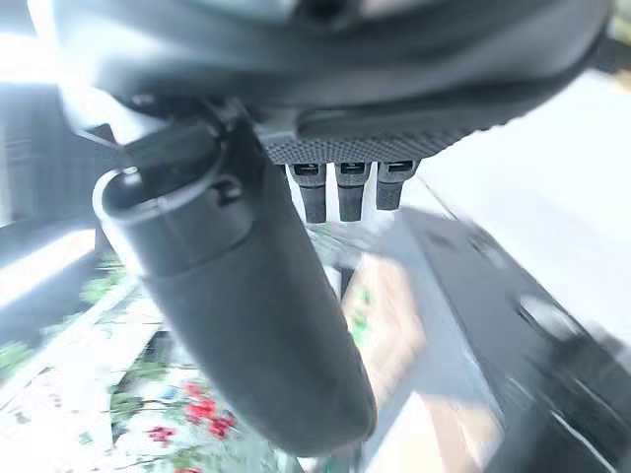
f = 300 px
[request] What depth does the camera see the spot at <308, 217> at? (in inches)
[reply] 7.2 inches.
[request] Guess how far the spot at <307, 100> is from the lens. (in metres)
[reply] 0.056 metres.
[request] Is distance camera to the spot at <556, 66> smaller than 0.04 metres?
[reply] No.
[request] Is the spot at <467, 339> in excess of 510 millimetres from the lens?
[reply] Yes.
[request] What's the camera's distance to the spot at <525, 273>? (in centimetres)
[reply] 102.1 centimetres.
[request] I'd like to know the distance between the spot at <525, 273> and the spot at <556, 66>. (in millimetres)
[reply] 1195 millimetres.
